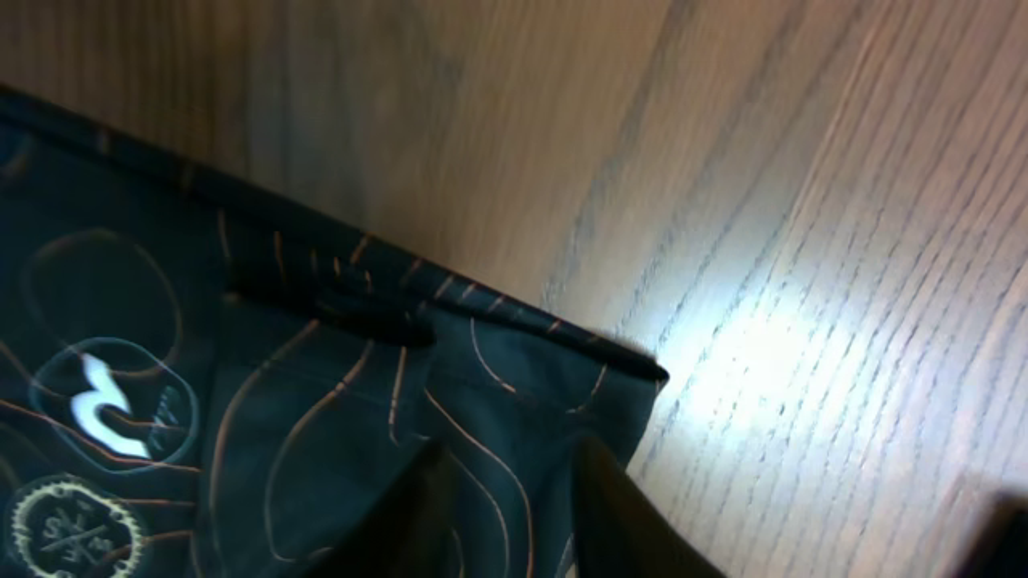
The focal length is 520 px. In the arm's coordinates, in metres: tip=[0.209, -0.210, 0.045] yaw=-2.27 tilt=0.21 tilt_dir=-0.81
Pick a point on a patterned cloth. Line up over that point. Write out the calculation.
Patterned cloth: pixel (244, 354)
Spot straight below the gripper: (505, 363)
Error right in the picture ≈ -0.074 m
Error up in the picture ≈ 0.004 m
Picture right, in the arm's axes = (cos(yaw), sin(yaw)) = (cos(-2.27), sin(-2.27)) = (-0.644, -0.765)
Picture up, in the arm's axes = (-sin(yaw), cos(yaw)) = (0.765, -0.644)
Move = error right × picture right + error up × picture up = -0.074 × (-0.644, -0.765) + 0.004 × (0.765, -0.644) = (0.051, 0.054) m
Goal = tip + move = (0.209, -0.210) + (0.051, 0.054) = (0.260, -0.156) m
Length of the move = √(0.051² + 0.054²) = 0.074 m
Lined up already (within 0.02 m)? 0.074 ≥ 0.02, so no
